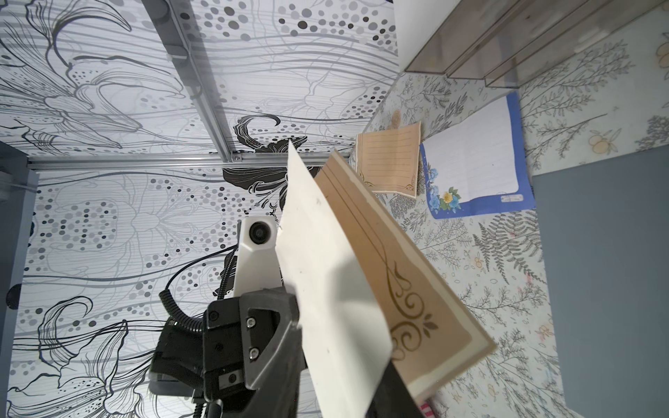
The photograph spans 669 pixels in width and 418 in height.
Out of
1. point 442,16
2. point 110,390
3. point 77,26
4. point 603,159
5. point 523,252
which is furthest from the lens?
point 110,390

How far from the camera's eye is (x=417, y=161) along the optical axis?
44.6 centimetres

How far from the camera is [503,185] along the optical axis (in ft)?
0.929

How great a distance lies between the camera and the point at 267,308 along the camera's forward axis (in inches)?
6.77

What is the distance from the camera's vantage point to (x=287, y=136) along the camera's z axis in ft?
2.392

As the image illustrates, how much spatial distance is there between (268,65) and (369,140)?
10.09 inches

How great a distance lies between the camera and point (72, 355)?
0.614 meters

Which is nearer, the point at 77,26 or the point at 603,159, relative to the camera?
the point at 603,159

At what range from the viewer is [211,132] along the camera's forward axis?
0.601m

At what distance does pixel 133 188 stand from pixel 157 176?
2.91 inches

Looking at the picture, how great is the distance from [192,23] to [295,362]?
49.7 centimetres

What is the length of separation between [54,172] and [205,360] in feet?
2.975

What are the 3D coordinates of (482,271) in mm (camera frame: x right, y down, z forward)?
(209, 81, 324)

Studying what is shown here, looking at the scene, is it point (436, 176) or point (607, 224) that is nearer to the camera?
point (607, 224)

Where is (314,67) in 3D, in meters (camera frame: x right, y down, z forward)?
(-0.036, -0.279, 0.496)

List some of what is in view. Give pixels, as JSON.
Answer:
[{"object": "envelope", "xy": [325, 271]}, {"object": "tan letter paper", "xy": [409, 300]}]

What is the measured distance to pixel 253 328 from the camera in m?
0.186

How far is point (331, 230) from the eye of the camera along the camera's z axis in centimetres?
9.9
